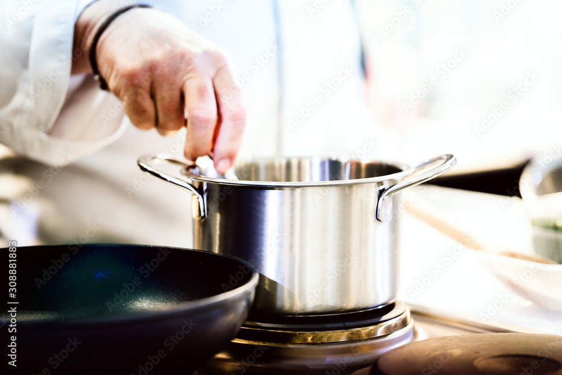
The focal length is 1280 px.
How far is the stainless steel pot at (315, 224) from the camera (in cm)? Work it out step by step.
Edges: (137, 165), (455, 163)
Physical span ≈ 27.3 cm
Span in pixels = √((455 - 137)² + (165 - 163)²) = 318 px
Distance = focal length · physical span / span in pixels = 1280 · 27.3 / 318 = 109.9 cm
